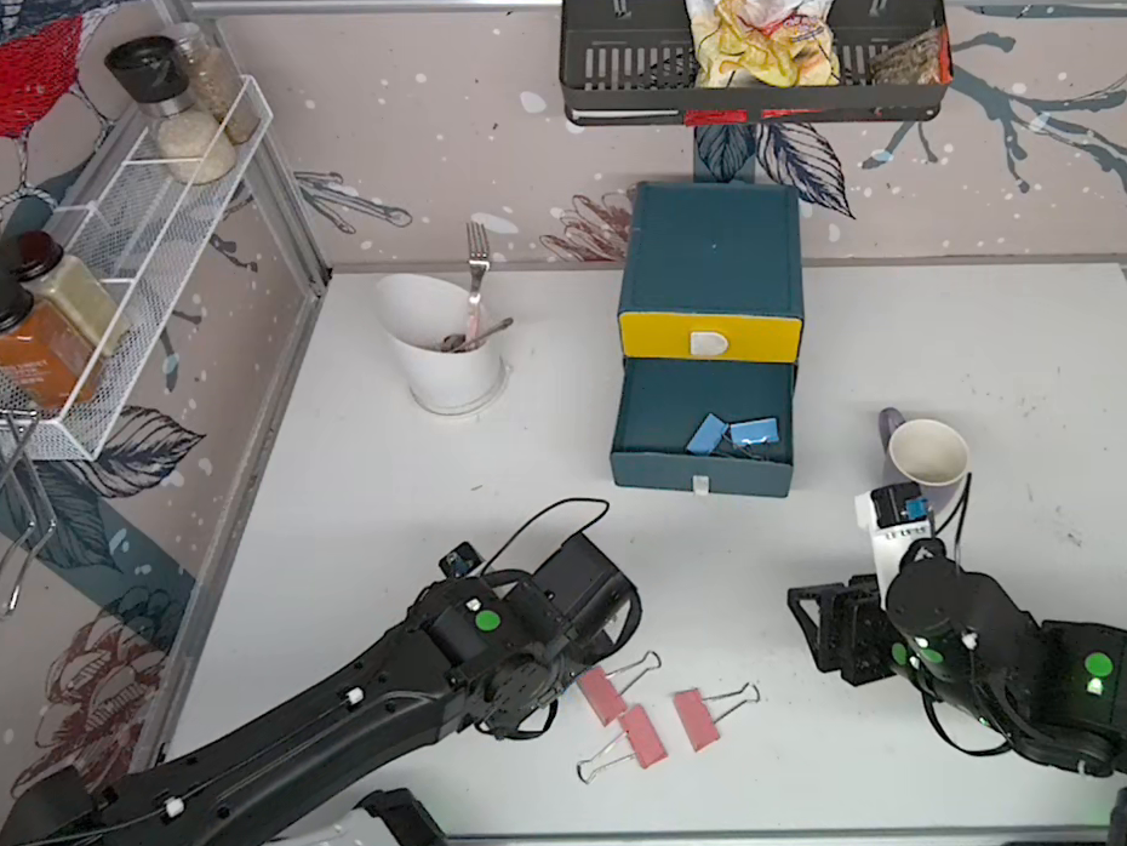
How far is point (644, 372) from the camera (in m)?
1.001
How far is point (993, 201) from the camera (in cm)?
122.3
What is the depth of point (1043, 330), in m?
1.166
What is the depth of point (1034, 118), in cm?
113.3
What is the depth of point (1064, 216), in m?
1.229
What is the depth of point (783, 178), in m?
1.196
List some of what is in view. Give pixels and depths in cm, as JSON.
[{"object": "yellow drawer", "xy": [654, 336], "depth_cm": 90.1}, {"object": "black wire basket", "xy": [893, 74], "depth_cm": 91.3}, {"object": "white utensil cup", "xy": [467, 373], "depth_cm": 102.6}, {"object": "metal fork", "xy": [480, 241], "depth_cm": 104.3}]
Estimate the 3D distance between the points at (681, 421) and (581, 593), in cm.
34.9
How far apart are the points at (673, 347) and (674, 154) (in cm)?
35.7
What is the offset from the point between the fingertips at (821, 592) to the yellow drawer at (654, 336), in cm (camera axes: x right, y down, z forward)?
-14.9, -22.1, 14.2
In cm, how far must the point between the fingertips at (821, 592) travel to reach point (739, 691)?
17.3
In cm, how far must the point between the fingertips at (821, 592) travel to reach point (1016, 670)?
22.8
